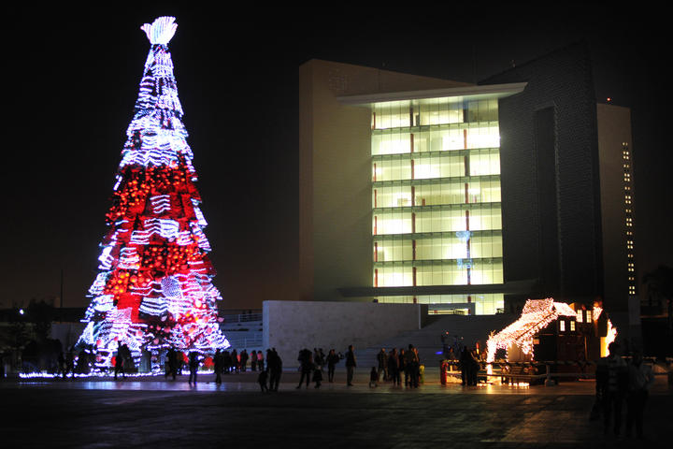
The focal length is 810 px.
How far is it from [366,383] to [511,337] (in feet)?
17.6

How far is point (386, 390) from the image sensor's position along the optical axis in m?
24.9

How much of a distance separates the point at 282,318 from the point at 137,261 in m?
14.8

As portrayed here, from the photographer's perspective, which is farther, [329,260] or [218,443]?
[329,260]

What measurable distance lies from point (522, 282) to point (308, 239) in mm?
16029

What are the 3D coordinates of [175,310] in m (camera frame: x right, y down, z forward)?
(-6.48, 3.44, 32.47)

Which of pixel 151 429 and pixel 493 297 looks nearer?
pixel 151 429

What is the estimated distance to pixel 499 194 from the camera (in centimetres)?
6384

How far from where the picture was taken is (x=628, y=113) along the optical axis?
65000 mm

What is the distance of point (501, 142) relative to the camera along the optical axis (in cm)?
6262

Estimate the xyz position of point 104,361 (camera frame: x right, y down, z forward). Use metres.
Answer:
(-9.66, 5.70, 33.62)

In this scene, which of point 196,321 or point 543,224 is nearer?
point 196,321

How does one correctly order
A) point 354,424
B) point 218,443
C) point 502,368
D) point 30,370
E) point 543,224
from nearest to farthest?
1. point 218,443
2. point 354,424
3. point 502,368
4. point 30,370
5. point 543,224

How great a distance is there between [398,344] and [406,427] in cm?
3135

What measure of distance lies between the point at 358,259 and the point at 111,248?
106 ft

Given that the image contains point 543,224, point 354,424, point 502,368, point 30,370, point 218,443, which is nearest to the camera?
point 218,443

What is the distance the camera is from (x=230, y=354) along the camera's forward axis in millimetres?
39375

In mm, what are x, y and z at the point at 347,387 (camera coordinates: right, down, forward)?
(356, 5398, 26750)

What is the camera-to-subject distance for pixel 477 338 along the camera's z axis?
46.7 m

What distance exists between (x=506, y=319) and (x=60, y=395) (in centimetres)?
2996

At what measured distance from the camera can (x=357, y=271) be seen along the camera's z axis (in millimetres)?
62812

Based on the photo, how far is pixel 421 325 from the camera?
51125 millimetres

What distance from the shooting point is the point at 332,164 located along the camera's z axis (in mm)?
62125
